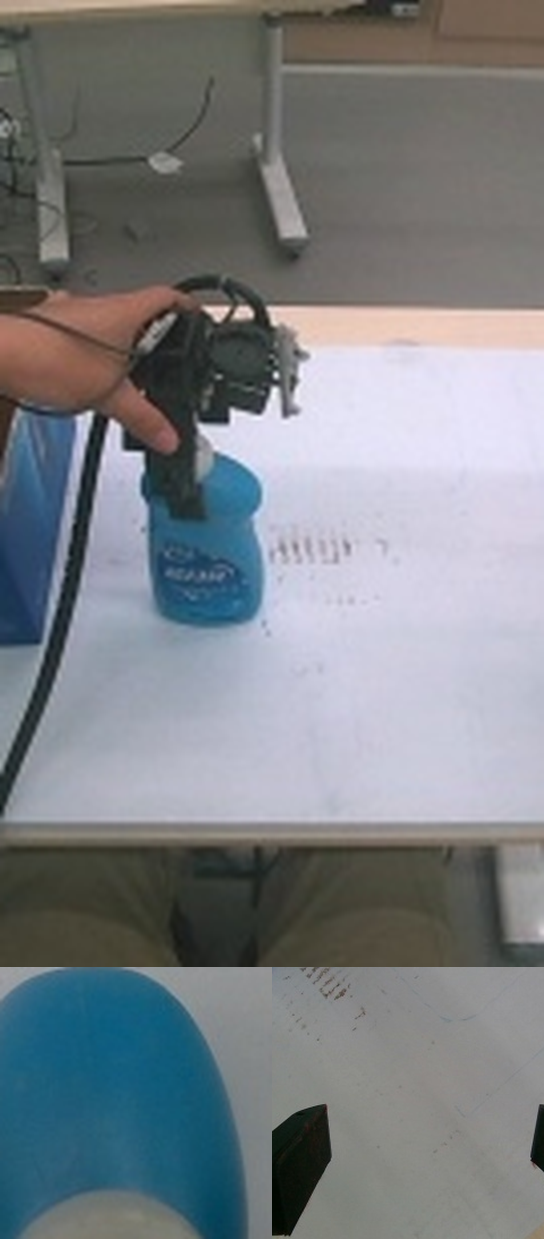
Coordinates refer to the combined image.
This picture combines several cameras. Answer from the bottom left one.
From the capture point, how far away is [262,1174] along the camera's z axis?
0.914ft

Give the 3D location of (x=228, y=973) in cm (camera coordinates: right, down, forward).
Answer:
(3.8, -5.5, 25.9)

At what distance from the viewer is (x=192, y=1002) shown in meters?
0.26

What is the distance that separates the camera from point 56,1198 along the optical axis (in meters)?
0.08

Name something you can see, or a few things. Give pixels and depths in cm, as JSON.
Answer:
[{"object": "bottle", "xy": [100, 1151], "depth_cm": 8.7}]

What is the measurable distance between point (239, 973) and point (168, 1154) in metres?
0.18

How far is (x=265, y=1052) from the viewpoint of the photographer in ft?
0.88

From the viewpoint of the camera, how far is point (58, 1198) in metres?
0.08

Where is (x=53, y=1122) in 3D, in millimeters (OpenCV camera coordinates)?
(-13, 3, 90)

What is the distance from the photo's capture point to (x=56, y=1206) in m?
0.08

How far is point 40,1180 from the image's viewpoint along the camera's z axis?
0.09 m

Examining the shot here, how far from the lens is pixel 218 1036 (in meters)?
0.26
